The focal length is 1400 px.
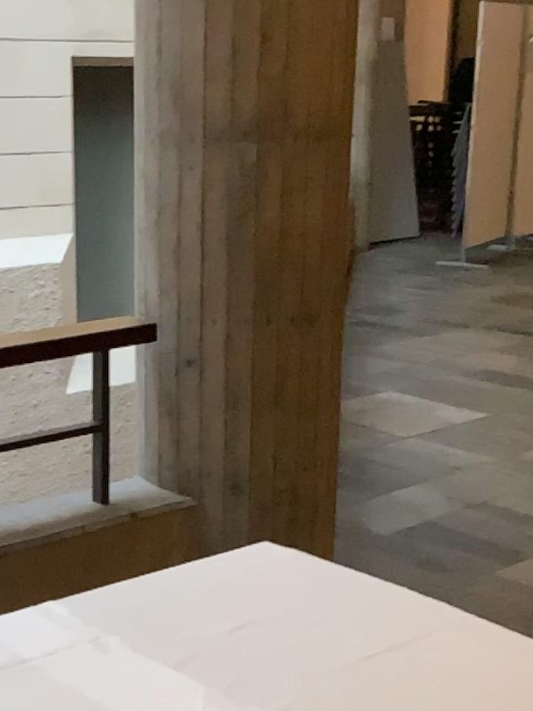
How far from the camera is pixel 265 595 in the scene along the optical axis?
2158 mm

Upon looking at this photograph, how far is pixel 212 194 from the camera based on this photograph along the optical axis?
3.33m

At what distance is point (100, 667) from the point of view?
6.25ft

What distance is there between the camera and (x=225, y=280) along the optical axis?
3.37m

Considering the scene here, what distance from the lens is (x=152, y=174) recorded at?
3.33 m

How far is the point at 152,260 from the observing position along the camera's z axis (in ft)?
11.1

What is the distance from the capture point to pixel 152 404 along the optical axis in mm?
3473

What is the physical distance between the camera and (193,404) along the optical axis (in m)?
3.44
